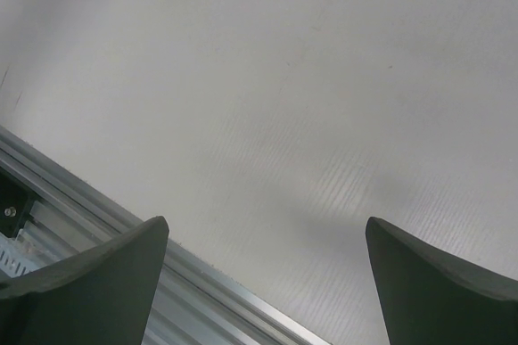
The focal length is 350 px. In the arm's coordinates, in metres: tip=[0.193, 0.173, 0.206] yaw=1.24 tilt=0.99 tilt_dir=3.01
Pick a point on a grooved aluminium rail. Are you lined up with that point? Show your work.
Grooved aluminium rail: at (223, 341)
Spot straight below the gripper: (325, 220)
Offset right in the picture ≈ -0.110 m
Offset up in the picture ≈ -0.127 m
Picture right, in the arm's axes = (cos(yaw), sin(yaw)) = (cos(1.24), sin(1.24)) = (0.325, 0.946)
Picture up, in the arm's axes = (-sin(yaw), cos(yaw)) = (-0.946, 0.325)
Move = offset right × picture right + offset up × picture up = -0.110 × (0.325, 0.946) + (-0.127) × (-0.946, 0.325) = (0.084, -0.145) m
Target = tip + move = (0.193, 0.173) + (0.084, -0.145) = (0.277, 0.028) m
Distance to move = √(0.084² + (-0.145)²) = 0.168 m
Lined up (within 0.02 m)? 0.168 ≥ 0.02, so no
